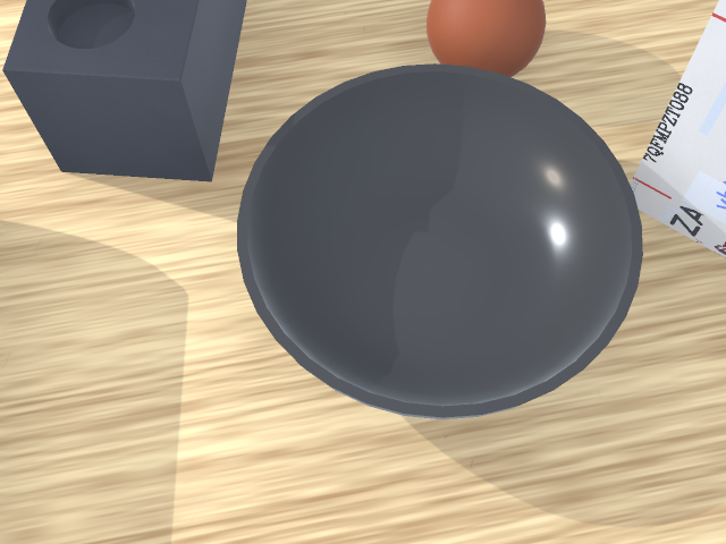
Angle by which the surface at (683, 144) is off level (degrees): 90
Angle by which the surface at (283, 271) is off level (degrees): 51
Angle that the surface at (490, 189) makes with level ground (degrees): 28
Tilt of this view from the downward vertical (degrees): 27
